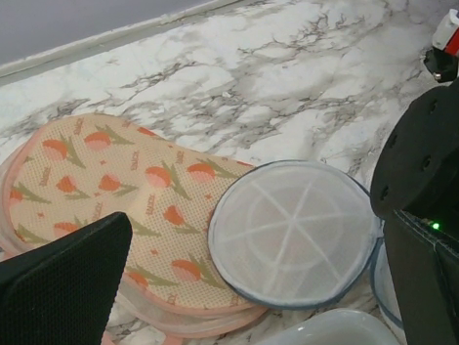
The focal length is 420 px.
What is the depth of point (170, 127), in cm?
50.5
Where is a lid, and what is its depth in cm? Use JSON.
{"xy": [295, 223], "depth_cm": 39.5}
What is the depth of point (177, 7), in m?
0.62
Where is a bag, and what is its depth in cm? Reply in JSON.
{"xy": [93, 167], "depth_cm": 44.1}
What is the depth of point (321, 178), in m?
0.42
